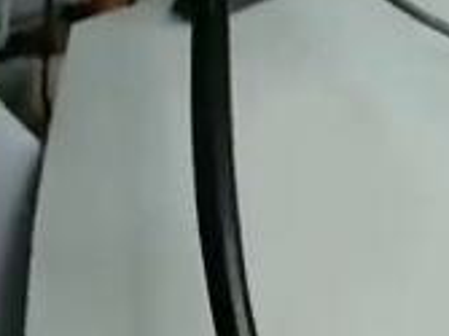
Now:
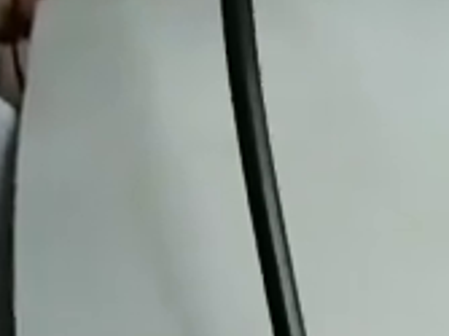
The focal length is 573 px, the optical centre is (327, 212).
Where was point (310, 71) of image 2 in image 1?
[334, 129]
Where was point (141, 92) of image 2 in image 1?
[166, 135]
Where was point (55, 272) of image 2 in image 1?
[68, 311]
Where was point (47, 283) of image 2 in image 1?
[59, 321]
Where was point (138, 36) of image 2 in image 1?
[168, 74]
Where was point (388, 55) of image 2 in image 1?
[412, 119]
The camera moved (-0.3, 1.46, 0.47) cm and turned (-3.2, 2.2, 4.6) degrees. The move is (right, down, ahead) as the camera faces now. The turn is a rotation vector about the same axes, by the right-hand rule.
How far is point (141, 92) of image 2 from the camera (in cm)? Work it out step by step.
Match in image 1: (166, 135)
Lens distortion: too large to triangulate
Depth by eye ≈ 32.4 cm
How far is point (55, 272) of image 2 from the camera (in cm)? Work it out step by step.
Match in image 1: (68, 311)
Lens distortion: too large to triangulate
Depth by eye ≈ 23.1 cm
